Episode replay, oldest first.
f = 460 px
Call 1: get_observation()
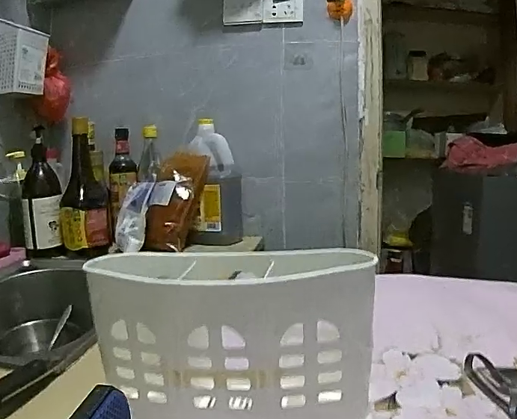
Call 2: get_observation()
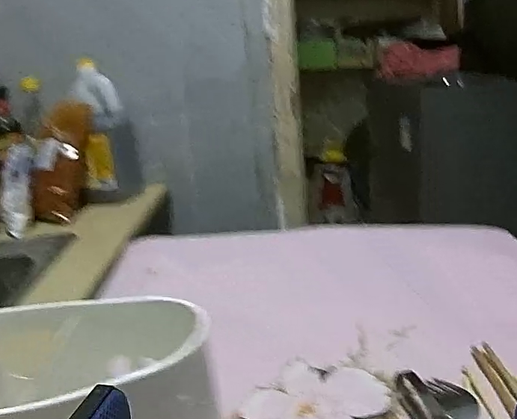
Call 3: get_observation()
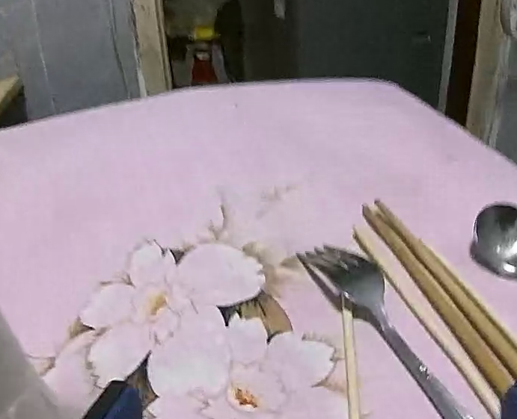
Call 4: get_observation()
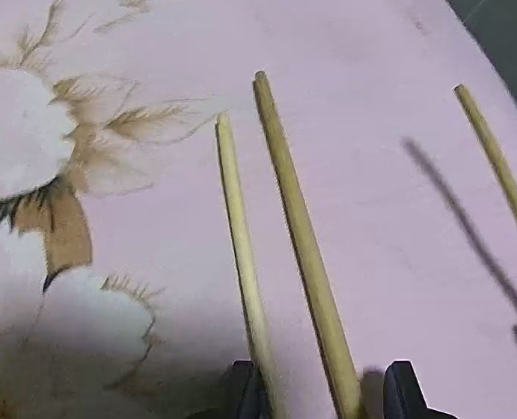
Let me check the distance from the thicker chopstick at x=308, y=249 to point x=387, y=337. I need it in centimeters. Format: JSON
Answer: {"estimate_cm": 4.0}
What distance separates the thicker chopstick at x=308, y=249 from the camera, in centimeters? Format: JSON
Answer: {"estimate_cm": 15.1}
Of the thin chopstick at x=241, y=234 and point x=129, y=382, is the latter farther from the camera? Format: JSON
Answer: {"estimate": false}
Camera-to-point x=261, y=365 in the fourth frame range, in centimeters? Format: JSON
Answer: {"estimate_cm": 13.0}
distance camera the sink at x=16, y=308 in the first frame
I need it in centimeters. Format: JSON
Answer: {"estimate_cm": 74.7}
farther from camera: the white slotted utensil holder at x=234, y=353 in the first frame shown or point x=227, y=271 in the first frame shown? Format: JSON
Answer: {"estimate": "point x=227, y=271 in the first frame shown"}
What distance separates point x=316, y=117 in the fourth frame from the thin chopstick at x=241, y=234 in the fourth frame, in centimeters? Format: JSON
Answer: {"estimate_cm": 6.3}
